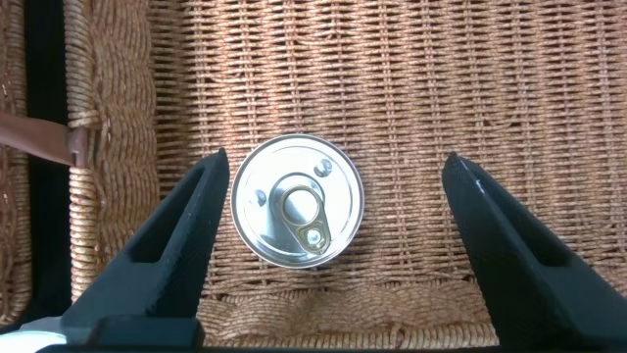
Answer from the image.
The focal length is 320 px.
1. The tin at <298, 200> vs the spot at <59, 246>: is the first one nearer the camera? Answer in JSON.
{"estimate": true}
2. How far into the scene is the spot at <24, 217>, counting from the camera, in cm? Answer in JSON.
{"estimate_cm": 19.1}
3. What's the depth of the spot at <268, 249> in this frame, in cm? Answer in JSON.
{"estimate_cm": 15.1}
